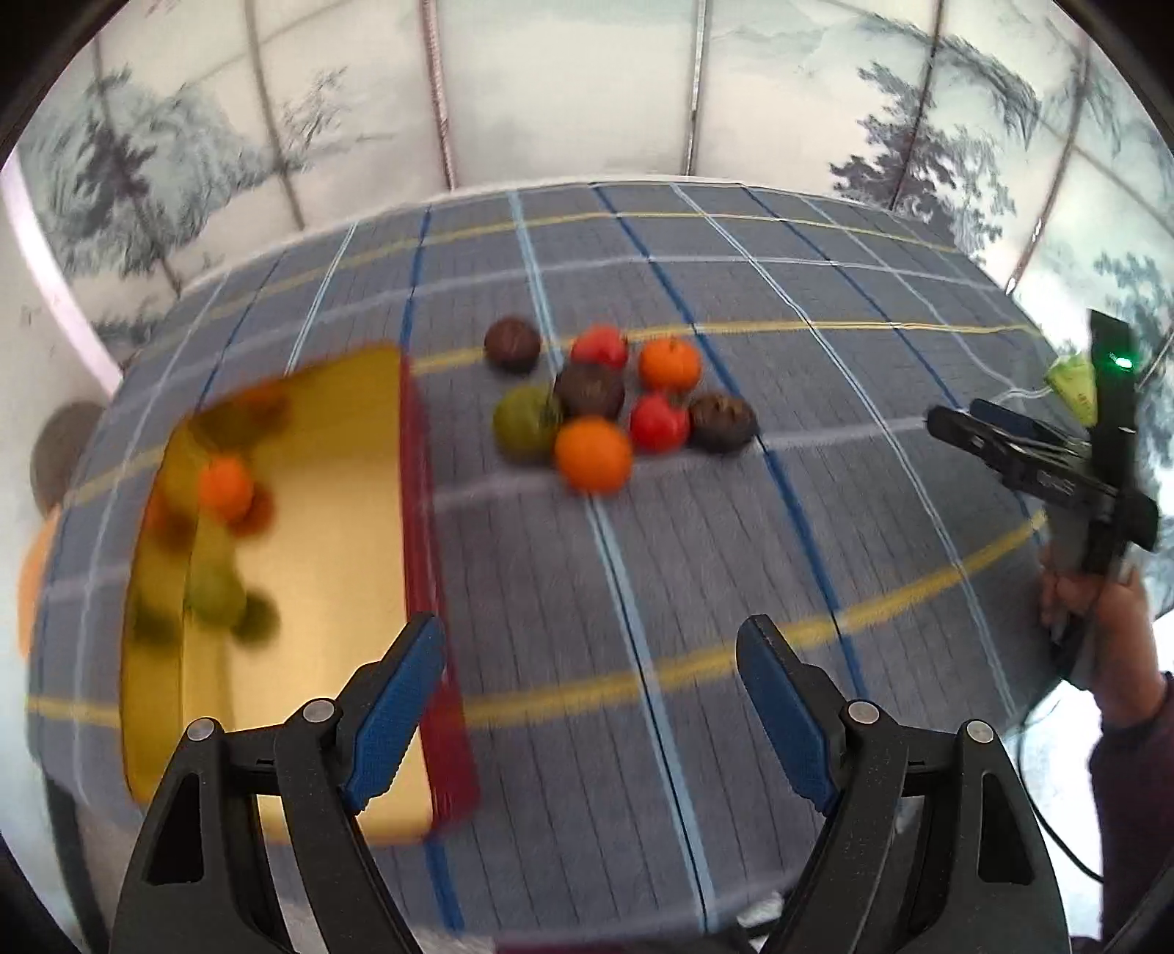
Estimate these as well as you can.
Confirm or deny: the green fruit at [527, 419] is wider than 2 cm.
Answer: yes
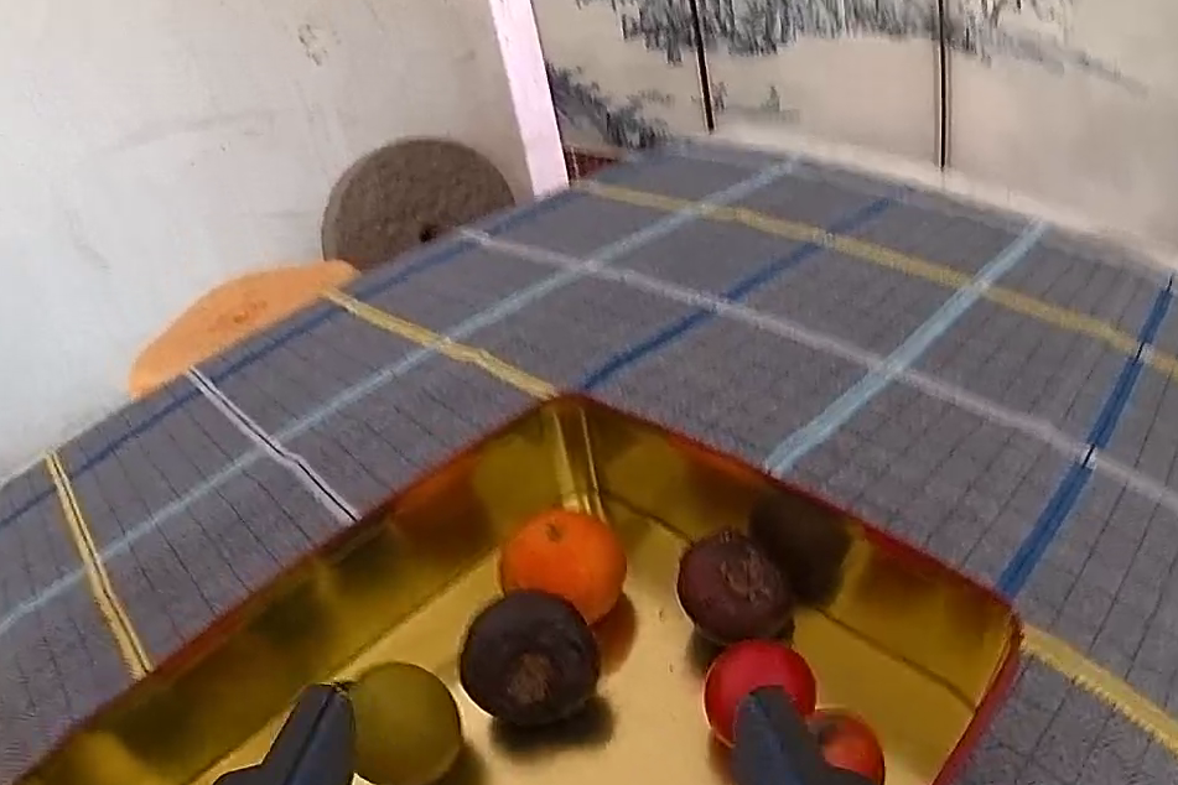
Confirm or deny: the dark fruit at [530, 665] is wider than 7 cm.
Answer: no
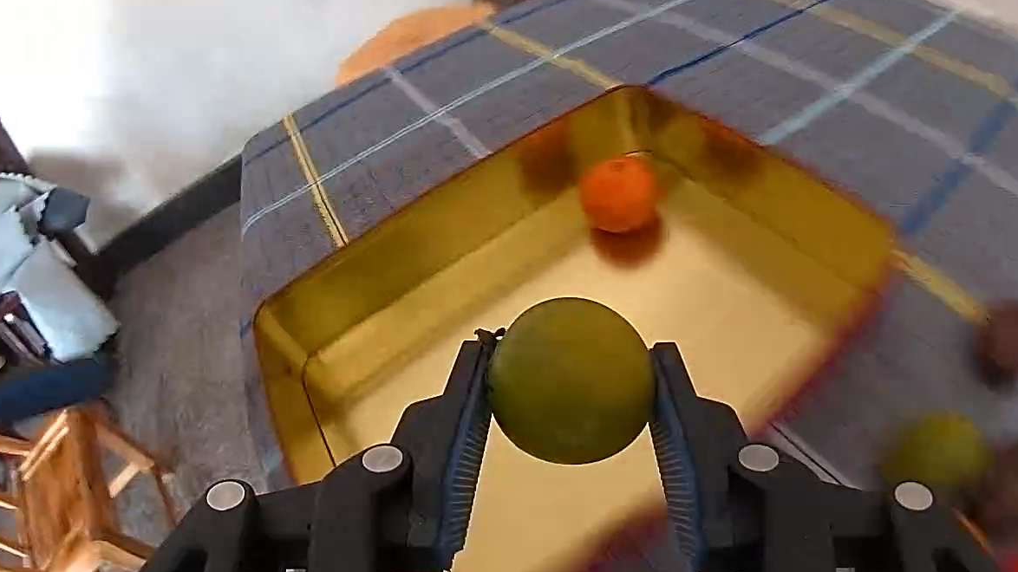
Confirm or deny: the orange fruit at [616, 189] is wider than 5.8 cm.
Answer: no
